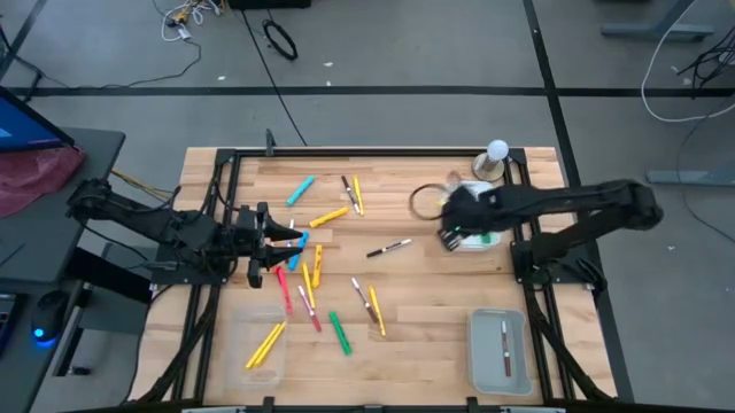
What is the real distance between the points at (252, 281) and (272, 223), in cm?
12.8
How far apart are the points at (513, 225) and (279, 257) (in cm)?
45.0
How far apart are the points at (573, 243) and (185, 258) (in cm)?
91.4
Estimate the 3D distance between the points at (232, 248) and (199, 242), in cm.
7.5
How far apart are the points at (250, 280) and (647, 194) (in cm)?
75.5
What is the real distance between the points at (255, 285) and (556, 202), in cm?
57.0
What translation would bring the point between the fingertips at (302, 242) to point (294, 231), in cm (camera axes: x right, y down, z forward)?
-1.7, -2.3, 0.6
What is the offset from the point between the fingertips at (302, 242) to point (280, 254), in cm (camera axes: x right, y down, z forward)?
-3.7, 1.9, -3.2
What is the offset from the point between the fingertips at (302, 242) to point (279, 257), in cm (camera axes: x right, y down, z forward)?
-4.2, 2.8, -1.9
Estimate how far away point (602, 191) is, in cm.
65.5
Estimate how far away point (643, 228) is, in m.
0.695
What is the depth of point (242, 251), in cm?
70.6
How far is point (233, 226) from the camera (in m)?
0.714
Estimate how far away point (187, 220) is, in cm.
63.4
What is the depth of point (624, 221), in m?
0.678
